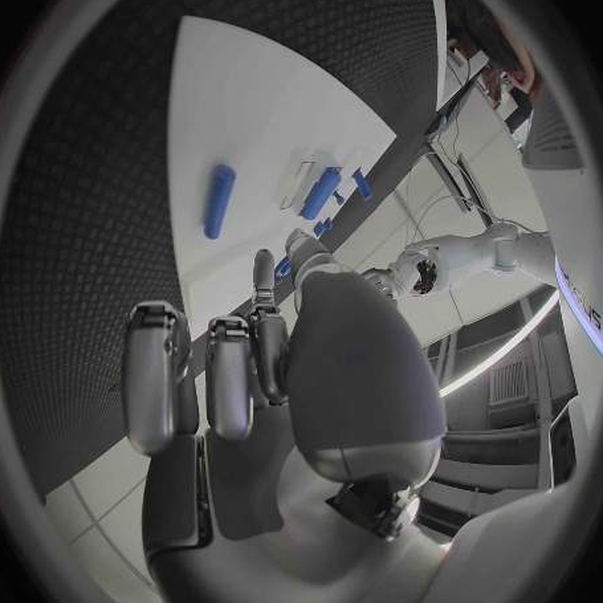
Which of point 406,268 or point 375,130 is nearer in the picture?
point 375,130

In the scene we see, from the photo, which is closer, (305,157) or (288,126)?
(288,126)

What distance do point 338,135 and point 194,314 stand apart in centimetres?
27.5

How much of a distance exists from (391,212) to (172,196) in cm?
167.5

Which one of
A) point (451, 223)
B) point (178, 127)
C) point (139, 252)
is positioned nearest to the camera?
point (178, 127)

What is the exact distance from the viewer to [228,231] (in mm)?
163

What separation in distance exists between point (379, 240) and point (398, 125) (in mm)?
1395

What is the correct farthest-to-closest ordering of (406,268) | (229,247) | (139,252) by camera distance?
1. (406,268)
2. (229,247)
3. (139,252)

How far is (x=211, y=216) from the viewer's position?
11.4cm

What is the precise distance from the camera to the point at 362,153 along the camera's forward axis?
0.772 ft

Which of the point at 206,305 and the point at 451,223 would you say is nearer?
the point at 206,305

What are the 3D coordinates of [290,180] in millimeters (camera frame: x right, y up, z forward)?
(-10, 94, 158)

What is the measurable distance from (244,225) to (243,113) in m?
0.104

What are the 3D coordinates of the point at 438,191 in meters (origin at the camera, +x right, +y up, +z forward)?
(1.079, 0.689, 1.062)

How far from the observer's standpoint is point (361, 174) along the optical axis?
0.260m

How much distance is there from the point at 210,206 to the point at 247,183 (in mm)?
39

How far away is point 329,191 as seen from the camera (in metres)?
0.188

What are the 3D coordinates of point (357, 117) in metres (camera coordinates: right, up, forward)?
(0.064, 0.165, 0.154)

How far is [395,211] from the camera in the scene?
136.6 centimetres

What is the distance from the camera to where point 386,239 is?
149.9 cm

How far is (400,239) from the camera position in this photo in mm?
1427

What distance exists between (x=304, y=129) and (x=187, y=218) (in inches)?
4.39

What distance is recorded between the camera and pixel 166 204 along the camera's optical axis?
0.301ft
